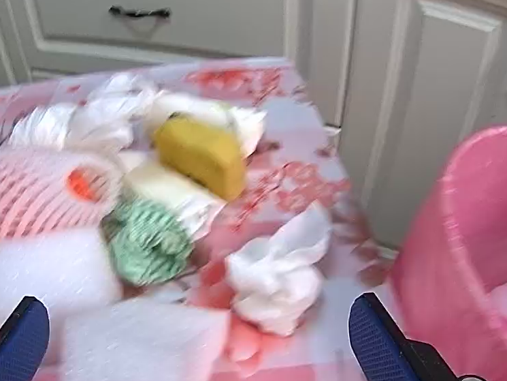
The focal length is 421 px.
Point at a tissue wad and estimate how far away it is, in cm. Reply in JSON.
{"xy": [276, 273], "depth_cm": 21.0}
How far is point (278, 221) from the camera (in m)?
0.295
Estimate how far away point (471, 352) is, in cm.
15.8
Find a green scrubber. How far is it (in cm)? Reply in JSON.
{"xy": [147, 242], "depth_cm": 23.9}
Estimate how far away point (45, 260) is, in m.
0.204
